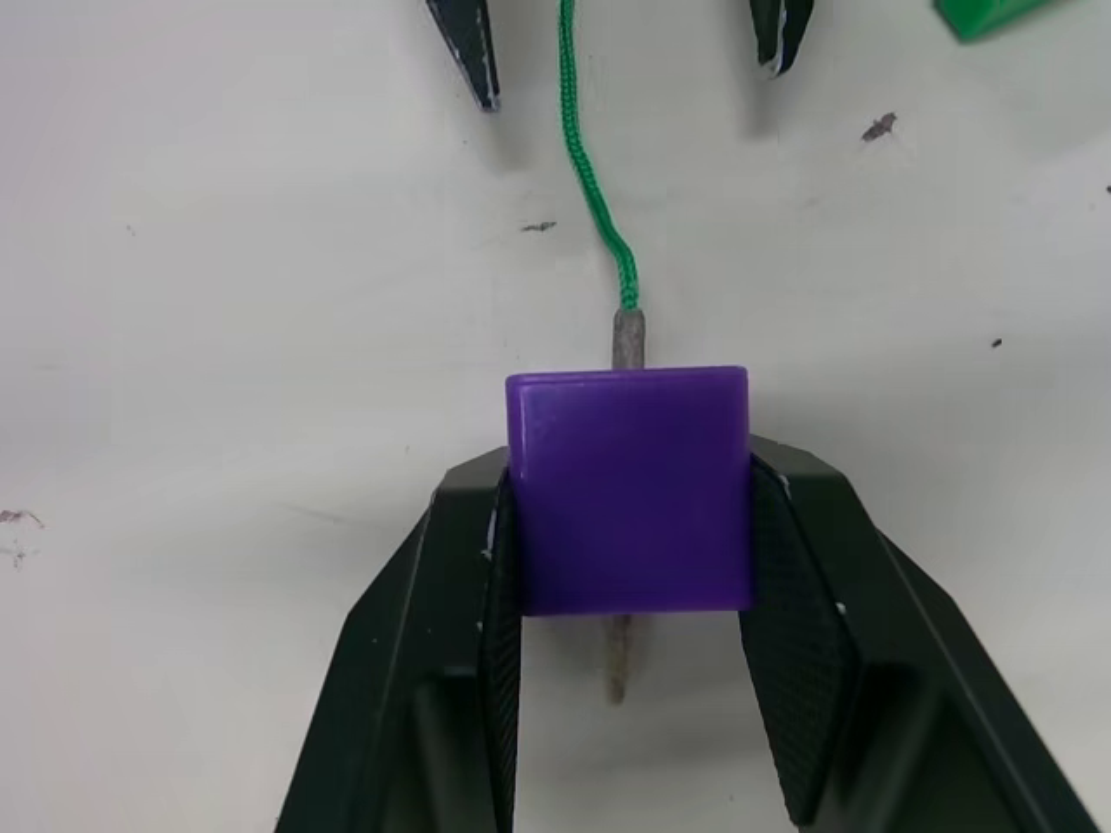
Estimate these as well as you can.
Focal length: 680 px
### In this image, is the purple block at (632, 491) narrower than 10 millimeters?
no

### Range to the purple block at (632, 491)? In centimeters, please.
About 7.9 centimeters from the camera.

